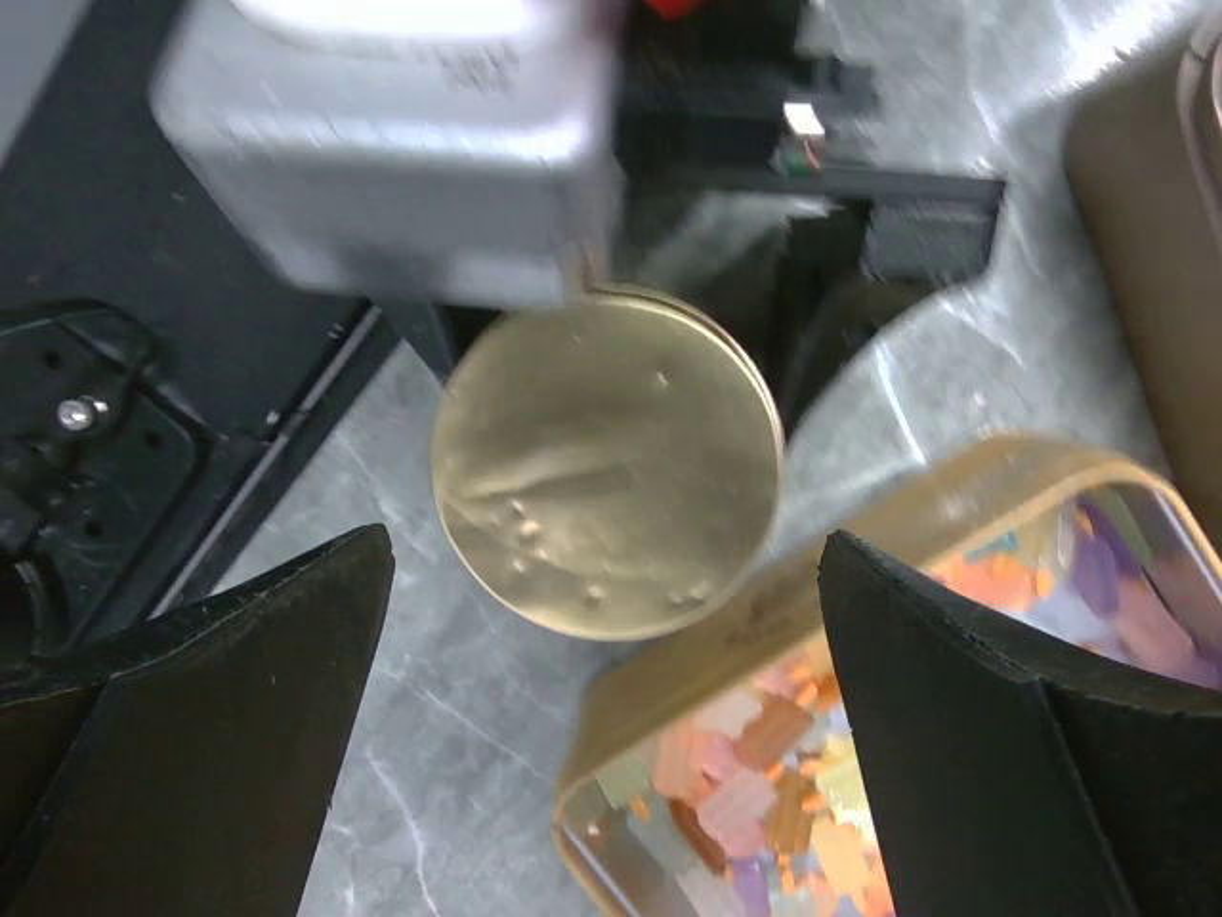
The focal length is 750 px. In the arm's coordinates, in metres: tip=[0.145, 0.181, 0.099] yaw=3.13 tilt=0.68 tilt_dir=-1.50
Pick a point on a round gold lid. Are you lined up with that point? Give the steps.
Round gold lid: pixel (608, 440)
Spot straight below the gripper: (612, 510)
Error right in the image ≈ -0.001 m
Error up in the image ≈ 0.017 m
Image right, in the arm's axes = (cos(yaw), sin(yaw)) = (cos(3.13), sin(3.13)) = (-1.000, 0.012)
Image up, in the arm's axes = (-sin(yaw), cos(yaw)) = (-0.012, -1.000)
Move = error right × image right + error up × image up = -0.001 × (-1.000, 0.012) + 0.017 × (-0.012, -1.000) = (0.001, -0.017) m
Target = tip + move = (0.145, 0.181) + (0.001, -0.017) = (0.146, 0.164) m
Length of the move = √(0.001² + (-0.017)²) = 0.017 m
Lined up (within 0.02 m)? 0.017 < 0.02, so yes
